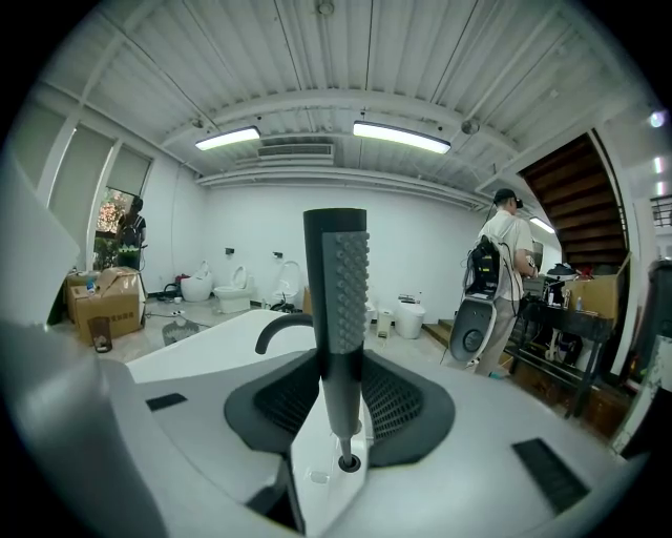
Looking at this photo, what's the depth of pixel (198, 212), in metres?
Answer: 4.353 metres
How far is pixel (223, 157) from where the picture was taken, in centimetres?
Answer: 354.9 centimetres
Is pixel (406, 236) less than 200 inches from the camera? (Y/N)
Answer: Y
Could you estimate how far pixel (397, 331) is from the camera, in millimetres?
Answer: 3491 millimetres
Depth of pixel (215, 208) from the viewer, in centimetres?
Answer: 445.5 centimetres
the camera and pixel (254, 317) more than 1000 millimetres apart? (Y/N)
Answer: Y
